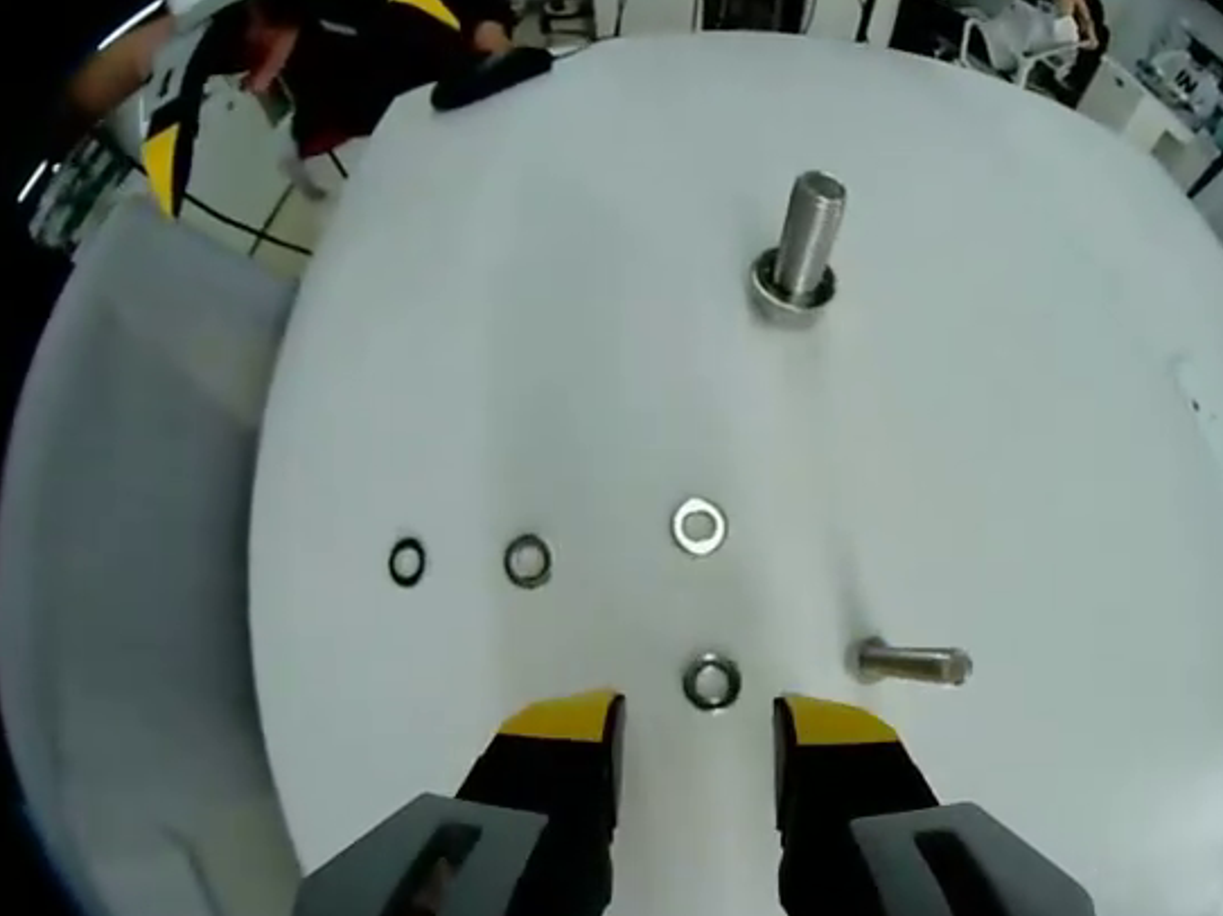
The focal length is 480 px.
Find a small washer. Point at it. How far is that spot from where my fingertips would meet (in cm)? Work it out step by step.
Where the fingertips would meet: at (693, 710), depth ≈ 12.5 cm
Small washer: at (698, 508), depth ≈ 16.5 cm
Forward = object depth - fingertip depth = 16.5 - 12.5 = 4.0 cm
Right of the fingertips ≈ 0.3 cm
Down from the fingertips ≈ -5.6 cm
Total distance = sqrt(forward^2 + right^2 + down^2) = sqrt(4.0^2 + 0.3^2 + (-5.6)^2) = 6.9 cm
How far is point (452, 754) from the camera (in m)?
0.137
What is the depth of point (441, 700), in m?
0.143
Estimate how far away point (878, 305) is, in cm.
19.4
